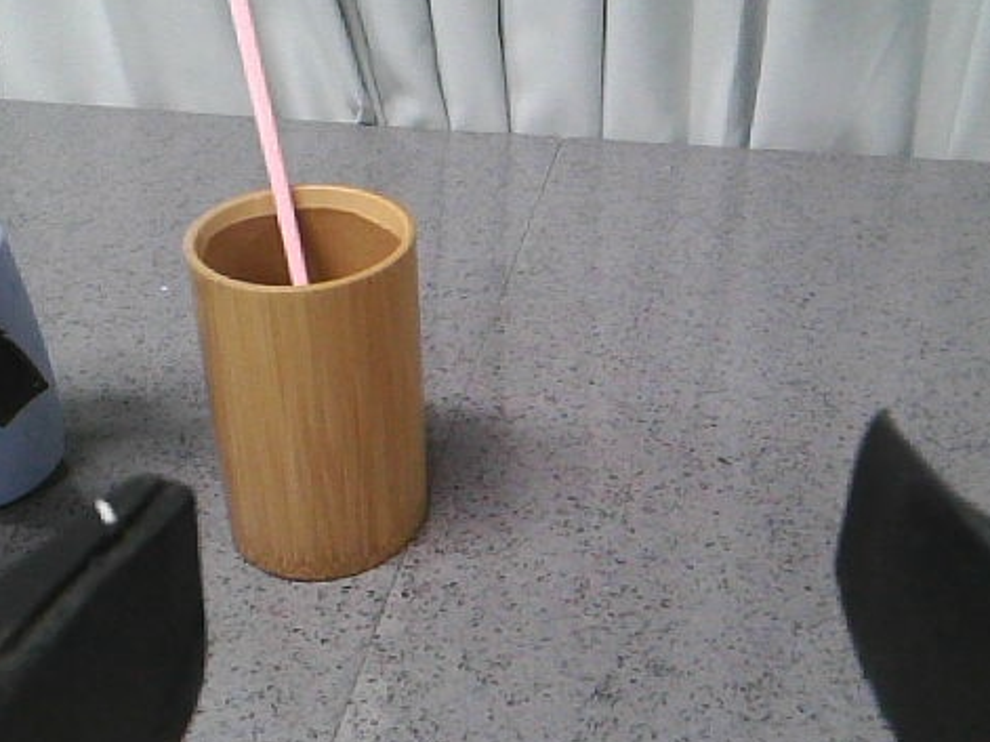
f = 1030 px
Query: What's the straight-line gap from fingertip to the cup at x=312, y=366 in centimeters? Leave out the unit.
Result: 24.1
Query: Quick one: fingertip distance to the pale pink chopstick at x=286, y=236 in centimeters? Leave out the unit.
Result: 28.3
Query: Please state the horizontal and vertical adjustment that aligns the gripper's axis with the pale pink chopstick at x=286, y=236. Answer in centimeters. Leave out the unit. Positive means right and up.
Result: (-8.2, -5.6)
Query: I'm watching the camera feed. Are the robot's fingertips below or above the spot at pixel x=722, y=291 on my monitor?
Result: below
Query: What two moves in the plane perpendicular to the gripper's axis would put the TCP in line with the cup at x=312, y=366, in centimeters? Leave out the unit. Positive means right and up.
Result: (-6.6, -8.5)
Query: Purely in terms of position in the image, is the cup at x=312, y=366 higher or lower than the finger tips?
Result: higher
